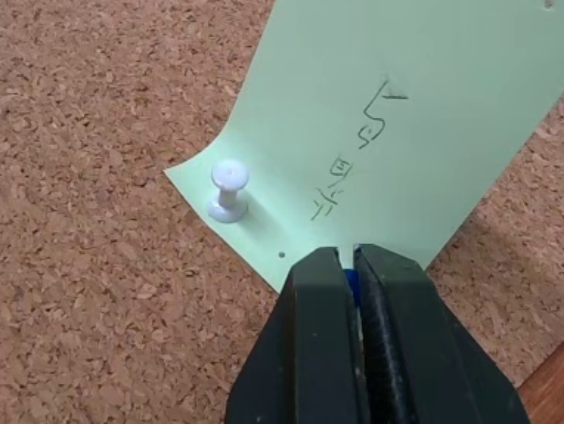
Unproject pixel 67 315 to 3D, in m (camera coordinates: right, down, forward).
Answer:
(-0.037, 0.018, 0.100)

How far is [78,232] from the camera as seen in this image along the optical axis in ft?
0.356

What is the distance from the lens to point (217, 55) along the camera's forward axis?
0.140 m

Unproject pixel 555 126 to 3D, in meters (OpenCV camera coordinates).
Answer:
(0.070, -0.022, 0.147)

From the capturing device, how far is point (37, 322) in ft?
0.322

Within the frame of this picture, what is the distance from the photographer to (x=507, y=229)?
0.412ft

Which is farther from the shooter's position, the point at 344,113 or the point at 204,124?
the point at 204,124

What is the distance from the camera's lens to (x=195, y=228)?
0.372 feet

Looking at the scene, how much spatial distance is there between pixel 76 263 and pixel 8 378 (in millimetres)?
22

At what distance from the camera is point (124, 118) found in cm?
12.5

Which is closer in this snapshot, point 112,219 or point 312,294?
point 312,294

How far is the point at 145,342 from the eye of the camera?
9.9cm

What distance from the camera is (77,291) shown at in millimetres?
102

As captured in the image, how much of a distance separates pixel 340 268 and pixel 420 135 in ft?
0.086

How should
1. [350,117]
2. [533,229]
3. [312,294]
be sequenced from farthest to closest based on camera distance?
1. [533,229]
2. [350,117]
3. [312,294]

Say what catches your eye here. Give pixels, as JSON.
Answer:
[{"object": "blue pushpin", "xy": [352, 281]}]

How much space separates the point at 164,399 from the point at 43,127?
62 millimetres

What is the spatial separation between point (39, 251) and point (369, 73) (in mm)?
67
